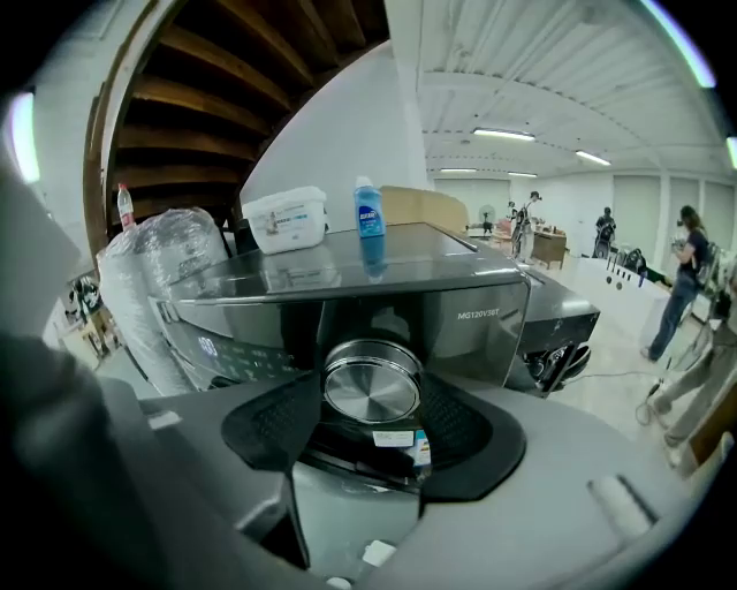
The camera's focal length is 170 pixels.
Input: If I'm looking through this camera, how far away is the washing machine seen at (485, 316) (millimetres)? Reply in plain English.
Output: Seen from the camera, the washing machine seen at (485, 316) lies at a depth of 86 millimetres.
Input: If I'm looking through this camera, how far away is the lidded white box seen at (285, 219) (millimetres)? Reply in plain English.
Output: Seen from the camera, the lidded white box seen at (285, 219) lies at a depth of 282 millimetres.
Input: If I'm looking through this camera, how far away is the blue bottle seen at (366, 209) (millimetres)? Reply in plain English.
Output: Seen from the camera, the blue bottle seen at (366, 209) lies at a depth of 299 millimetres.
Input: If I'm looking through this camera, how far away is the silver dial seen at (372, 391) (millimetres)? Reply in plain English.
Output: Seen from the camera, the silver dial seen at (372, 391) lies at a depth of 91 millimetres.
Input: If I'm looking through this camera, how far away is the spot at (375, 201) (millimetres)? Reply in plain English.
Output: Seen from the camera, the spot at (375, 201) lies at a depth of 295 millimetres.
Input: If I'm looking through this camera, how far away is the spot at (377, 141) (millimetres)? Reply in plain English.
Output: Seen from the camera, the spot at (377, 141) lies at a depth of 1179 millimetres.
